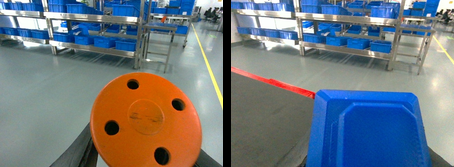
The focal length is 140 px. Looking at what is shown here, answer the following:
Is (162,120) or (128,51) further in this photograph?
(128,51)

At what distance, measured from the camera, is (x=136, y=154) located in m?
0.07

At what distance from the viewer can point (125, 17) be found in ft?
7.04

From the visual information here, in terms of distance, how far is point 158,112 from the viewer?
0.271ft

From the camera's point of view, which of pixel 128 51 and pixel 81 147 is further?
pixel 128 51

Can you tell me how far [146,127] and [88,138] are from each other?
0.03m

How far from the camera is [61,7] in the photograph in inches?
98.48

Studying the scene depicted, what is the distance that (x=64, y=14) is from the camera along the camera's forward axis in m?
2.52

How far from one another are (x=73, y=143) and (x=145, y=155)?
0.131 feet

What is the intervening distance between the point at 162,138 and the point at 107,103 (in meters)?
0.04

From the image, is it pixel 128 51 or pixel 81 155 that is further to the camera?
pixel 128 51

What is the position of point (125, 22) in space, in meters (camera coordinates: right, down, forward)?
(0.180, -1.009, 2.173)

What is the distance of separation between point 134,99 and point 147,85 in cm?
1.1

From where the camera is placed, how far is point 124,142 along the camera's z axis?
7.6 cm

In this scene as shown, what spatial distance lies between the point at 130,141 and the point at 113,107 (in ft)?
0.07

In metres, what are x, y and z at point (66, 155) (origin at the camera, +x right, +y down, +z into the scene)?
(-0.025, 0.036, 0.073)

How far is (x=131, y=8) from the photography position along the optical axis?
207.4cm

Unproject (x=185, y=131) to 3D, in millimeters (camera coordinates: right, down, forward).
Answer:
(40, 25, 78)

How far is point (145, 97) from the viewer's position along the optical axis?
85mm

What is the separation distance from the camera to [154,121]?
0.264ft
